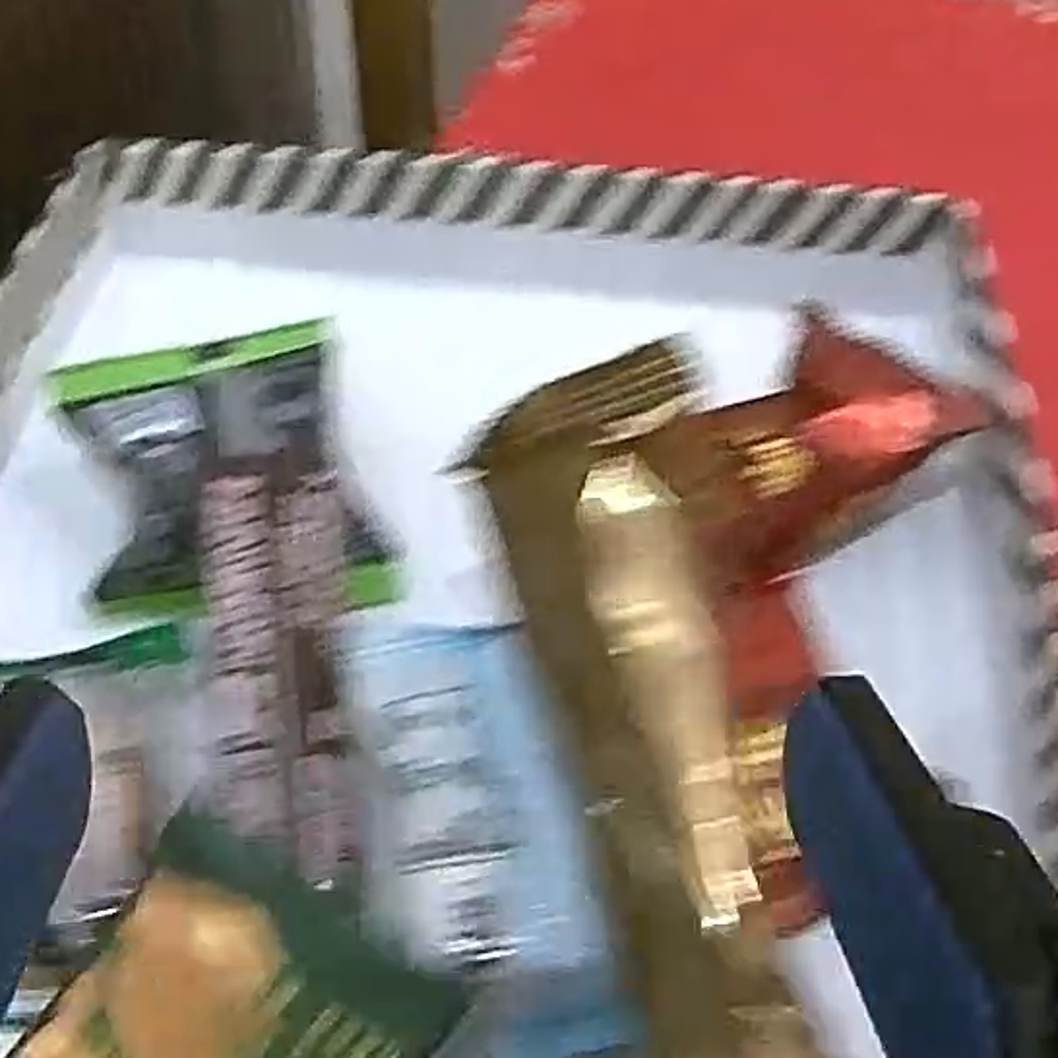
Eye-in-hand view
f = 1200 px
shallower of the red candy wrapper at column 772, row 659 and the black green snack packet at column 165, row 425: The red candy wrapper
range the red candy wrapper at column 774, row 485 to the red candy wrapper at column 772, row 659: 4.2 cm
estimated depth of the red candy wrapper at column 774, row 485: 22.6 cm
